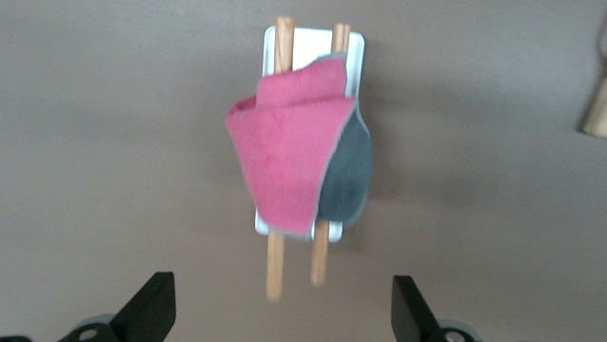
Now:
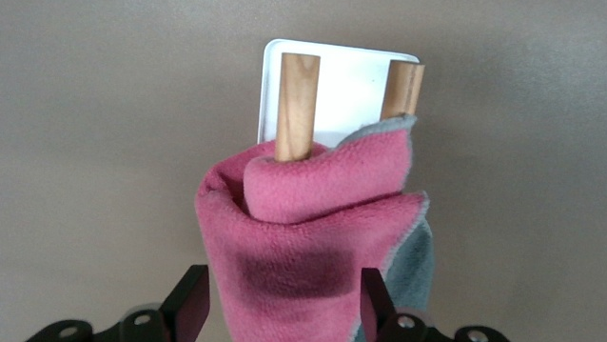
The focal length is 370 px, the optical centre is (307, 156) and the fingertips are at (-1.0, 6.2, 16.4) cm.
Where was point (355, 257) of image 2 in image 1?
[319, 128]
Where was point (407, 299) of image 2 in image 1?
[355, 172]
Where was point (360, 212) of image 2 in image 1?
[319, 103]
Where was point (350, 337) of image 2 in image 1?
[319, 184]
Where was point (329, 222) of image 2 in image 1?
[302, 106]
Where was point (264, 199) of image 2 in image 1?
[268, 94]
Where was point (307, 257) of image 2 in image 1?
[292, 125]
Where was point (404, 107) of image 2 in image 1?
[341, 47]
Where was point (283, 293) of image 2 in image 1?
[279, 147]
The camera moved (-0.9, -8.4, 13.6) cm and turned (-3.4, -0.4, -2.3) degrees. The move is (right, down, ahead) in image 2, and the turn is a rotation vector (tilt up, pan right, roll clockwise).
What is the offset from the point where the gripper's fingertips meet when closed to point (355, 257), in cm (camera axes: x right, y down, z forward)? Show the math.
In image 1: (319, 128)
Lens distortion: small
With the camera's turn undone = (319, 128) rotated by (3.4, 0.4, 2.3) degrees = (323, 106)
Parallax in y = 106 - 257 = -151 px
Pixels from centre = 106 - 156 = -50 px
Depth = (focal length * move down - pixels from centre * move ahead) / parallax = (370 * (-8.4) - (-50) * 13.6) / (-151) = (-3108 - (-680)) / (-151) = -2428 / (-151) = 16.1 cm
Right of the camera = (x - centre x) * depth / focal length = (355 - 307) * 16.1 / 370 = 2.1 cm
Down from the camera = (y - centre y) * depth / focal length = (257 - 156) * 16.1 / 370 = 4.4 cm
Offset = (right, down, depth) - fingertips = (2.1, 4.4, 16.1) - (-1.0, 6.2, 16.4) = (3.1, -1.8, -0.3) cm
Is that point where the fingertips would close? maybe
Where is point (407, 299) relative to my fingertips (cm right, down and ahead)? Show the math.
In image 1: (355, 172)
Lens distortion: small
With the camera's turn undone = (355, 172) rotated by (3.4, 0.4, 2.3) degrees = (357, 152)
Parallax in y = 152 - 299 = -147 px
Pixels from centre = 152 - 156 = -4 px
Depth = (focal length * move down - pixels from centre * move ahead) / parallax = (370 * (-8.4) - (-4) * 13.6) / (-147) = (-3108 - (-54.4)) / (-147) = -3053.6 / (-147) = 20.8 cm
Right of the camera = (x - centre x) * depth / focal length = (407 - 307) * 20.8 / 370 = 5.6 cm
Down from the camera = (y - centre y) * depth / focal length = (299 - 156) * 20.8 / 370 = 8.0 cm
Offset = (right, down, depth) - fingertips = (5.6, 8.0, 20.8) - (-1.0, 6.2, 16.4) = (6.6, 1.8, 4.4) cm
Is that point where the fingertips would close? no
